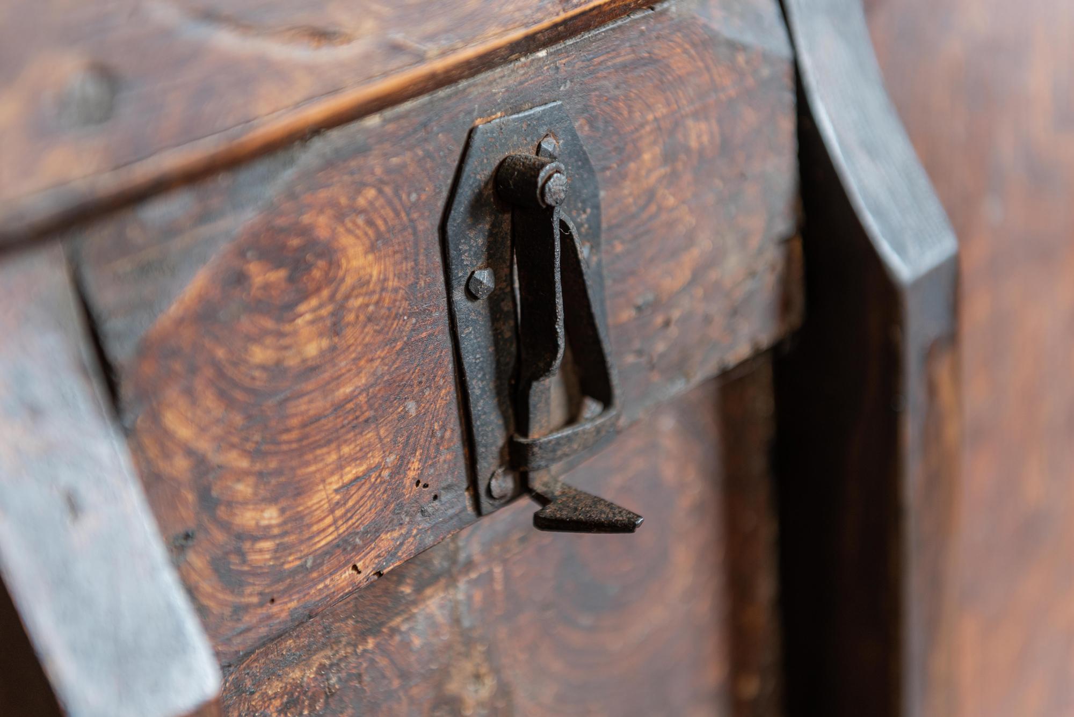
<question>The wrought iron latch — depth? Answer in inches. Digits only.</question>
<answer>17.7</answer>
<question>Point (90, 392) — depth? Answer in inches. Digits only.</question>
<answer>14.5</answer>
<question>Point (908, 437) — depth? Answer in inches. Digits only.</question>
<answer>22.6</answer>
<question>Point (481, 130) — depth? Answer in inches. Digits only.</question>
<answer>16.7</answer>
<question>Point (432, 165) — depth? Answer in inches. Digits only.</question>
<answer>16.5</answer>
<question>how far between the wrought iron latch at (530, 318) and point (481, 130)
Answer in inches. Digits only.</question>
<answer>2.3</answer>
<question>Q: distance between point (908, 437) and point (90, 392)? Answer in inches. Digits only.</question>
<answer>12.6</answer>
